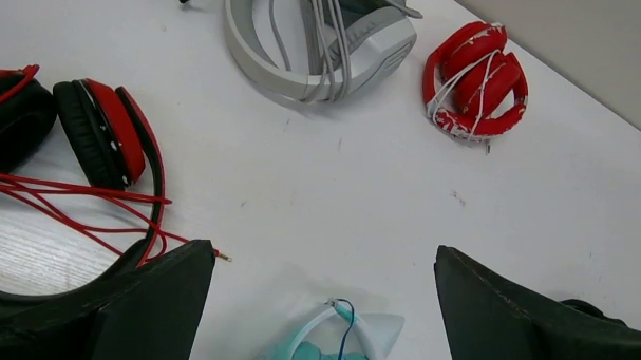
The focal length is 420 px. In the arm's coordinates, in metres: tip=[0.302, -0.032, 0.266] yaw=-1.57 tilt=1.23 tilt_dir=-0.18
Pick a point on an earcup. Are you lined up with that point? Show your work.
Earcup: at (80, 122)
Spot straight below the gripper: (199, 300)
Offset right in the picture: about -0.106 m
Offset up in the picture: about 0.113 m
Picture right, in the arm's axes = (cos(yaw), sin(yaw)) = (cos(-1.57), sin(-1.57)) = (0.001, -1.000)
Picture up, in the arm's axes = (-sin(yaw), cos(yaw)) = (1.000, 0.001)
Move = offset right * picture right + offset up * picture up = -0.106 * (0.001, -1.000) + 0.113 * (1.000, 0.001) = (0.113, 0.106) m
New position = tip + move = (0.302, -0.032) + (0.113, 0.106) = (0.415, 0.074) m
Distance to move = sqrt(0.113^2 + 0.106^2) = 0.155 m
Lined up (within 0.02 m)? 0.155 >= 0.02, so no
